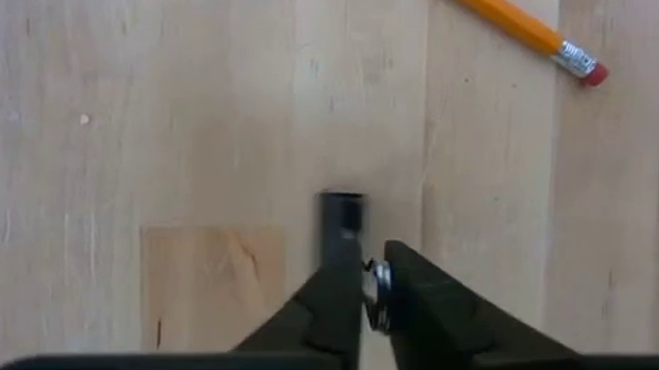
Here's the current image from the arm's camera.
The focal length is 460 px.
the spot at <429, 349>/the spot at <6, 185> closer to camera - the spot at <429, 349>
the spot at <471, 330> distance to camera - 6 cm
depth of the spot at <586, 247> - 16 cm
